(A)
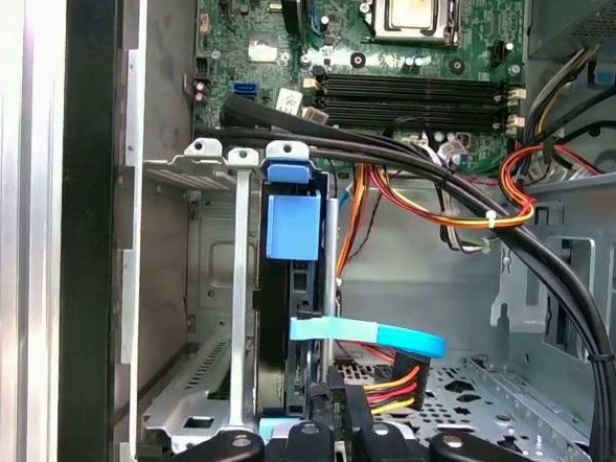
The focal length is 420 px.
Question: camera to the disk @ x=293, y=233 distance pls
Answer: 17 centimetres.

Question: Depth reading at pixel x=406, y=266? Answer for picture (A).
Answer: 33 centimetres.

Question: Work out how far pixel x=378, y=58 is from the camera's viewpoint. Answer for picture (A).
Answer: 31 centimetres.

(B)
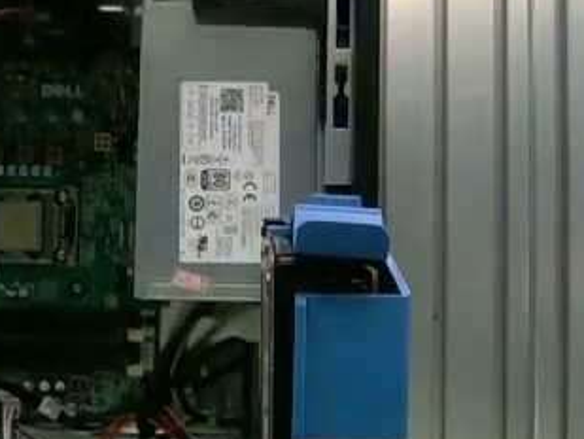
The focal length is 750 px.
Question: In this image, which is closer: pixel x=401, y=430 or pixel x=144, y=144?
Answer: Pixel x=401, y=430.

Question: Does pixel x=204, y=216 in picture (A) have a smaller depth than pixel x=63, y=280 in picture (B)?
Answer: Yes.

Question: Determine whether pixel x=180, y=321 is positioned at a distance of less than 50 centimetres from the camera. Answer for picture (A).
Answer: Yes.

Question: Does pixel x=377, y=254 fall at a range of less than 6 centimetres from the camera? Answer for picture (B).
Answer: No.

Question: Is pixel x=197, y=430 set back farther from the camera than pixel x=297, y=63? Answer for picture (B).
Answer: Yes.

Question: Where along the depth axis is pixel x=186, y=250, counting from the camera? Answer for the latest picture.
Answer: 32 centimetres.

